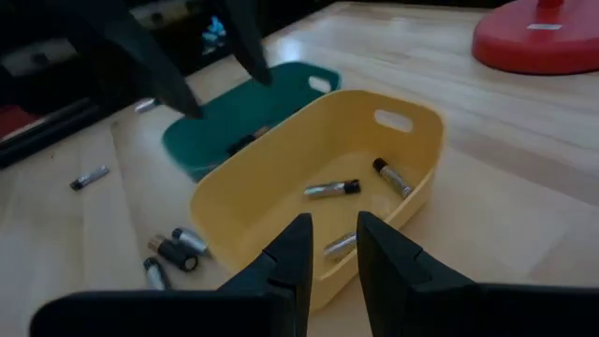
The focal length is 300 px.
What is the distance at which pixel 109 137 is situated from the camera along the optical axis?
454mm

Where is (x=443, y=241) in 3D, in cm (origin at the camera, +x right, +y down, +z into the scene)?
(8.8, 4.4, 19.0)

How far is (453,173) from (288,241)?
18.8 cm

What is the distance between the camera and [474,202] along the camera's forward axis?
20.4 cm

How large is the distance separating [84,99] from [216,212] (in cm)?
10.2

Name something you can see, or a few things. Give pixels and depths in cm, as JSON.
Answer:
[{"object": "trays", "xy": [225, 206], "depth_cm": 21.1}]

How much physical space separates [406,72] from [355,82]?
6.0cm

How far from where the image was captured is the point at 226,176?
210mm

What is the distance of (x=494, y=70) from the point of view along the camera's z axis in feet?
1.019

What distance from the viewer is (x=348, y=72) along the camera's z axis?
15.60 inches

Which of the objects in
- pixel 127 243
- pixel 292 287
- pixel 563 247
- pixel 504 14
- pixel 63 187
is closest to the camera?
pixel 292 287

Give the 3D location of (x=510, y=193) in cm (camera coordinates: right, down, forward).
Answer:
(13.9, 1.5, 20.1)

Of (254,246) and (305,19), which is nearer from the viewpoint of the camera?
(254,246)

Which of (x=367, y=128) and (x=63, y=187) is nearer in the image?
(x=367, y=128)

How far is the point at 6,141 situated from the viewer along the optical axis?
1.677 feet

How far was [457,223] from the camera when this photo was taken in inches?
7.71

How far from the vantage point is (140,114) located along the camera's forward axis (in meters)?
0.487

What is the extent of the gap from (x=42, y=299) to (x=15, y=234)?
0.447ft
